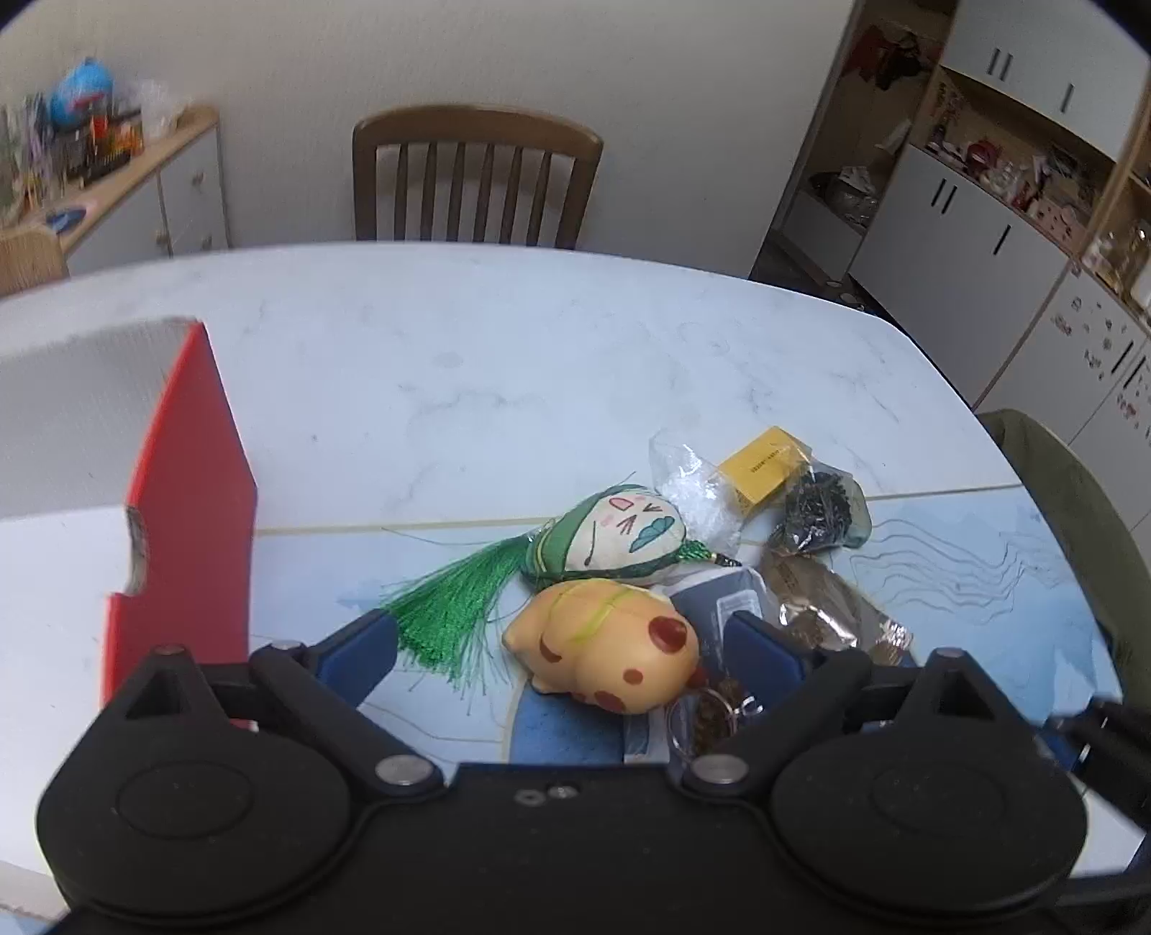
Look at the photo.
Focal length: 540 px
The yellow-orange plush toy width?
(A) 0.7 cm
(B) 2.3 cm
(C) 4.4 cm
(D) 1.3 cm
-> (C) 4.4 cm
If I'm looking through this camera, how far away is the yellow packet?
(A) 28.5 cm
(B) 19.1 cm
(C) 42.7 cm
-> (A) 28.5 cm
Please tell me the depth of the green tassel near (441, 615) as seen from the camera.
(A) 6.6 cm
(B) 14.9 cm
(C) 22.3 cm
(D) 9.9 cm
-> (C) 22.3 cm
